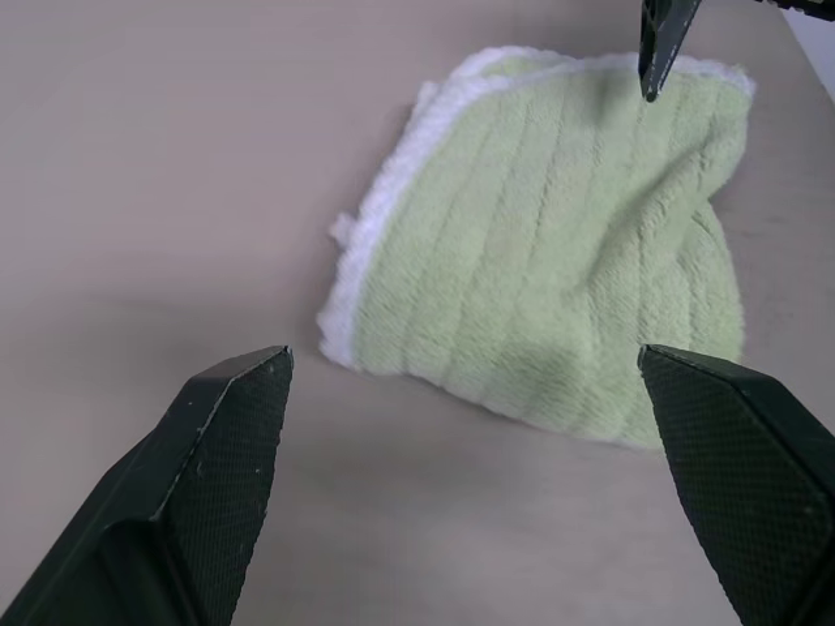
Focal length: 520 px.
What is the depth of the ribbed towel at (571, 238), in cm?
18.3
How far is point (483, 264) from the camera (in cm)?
17.1
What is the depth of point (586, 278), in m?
0.17
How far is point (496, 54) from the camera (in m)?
0.22
